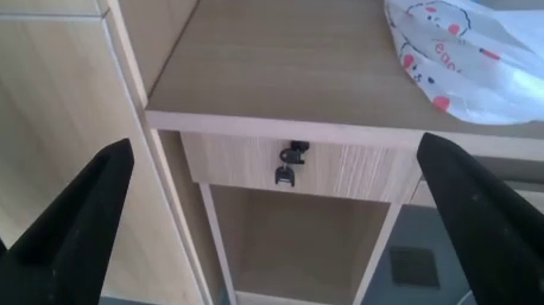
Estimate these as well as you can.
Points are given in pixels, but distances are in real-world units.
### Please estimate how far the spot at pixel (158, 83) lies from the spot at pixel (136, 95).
approx. 3.9 cm

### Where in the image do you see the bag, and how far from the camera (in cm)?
(500, 52), 36.2 cm

